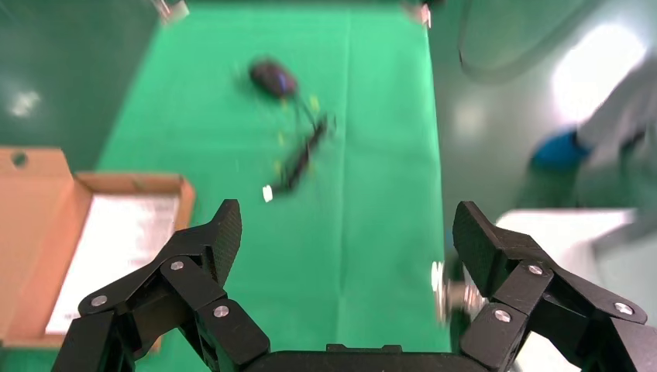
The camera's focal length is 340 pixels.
1. What's the depth to pixel (406, 298)? No need to be exact. Tell me briefly.
45 cm or so.
2. Measure how much further back the mouse @ (270, 77) is relative to pixel (270, 280). No need to be exact. Tell me briefly.
By about 13 cm.
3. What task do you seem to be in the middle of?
Possibly packing a mouse into a box.
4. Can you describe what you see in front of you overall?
I'm looking down at a table covered with a green cloth, with a dark computer mouse and its bundled cable lying on it. An open cardboard box with something white inside is on the left, and a shiny metallic object is near the right edge of the cloth. My two black gripper fingers are in the foreground, and part of a person wearing a blue shoe or shoe cover is visible on the right.
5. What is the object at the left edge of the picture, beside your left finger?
It is an open brown cardboard box with something flat and white inside.
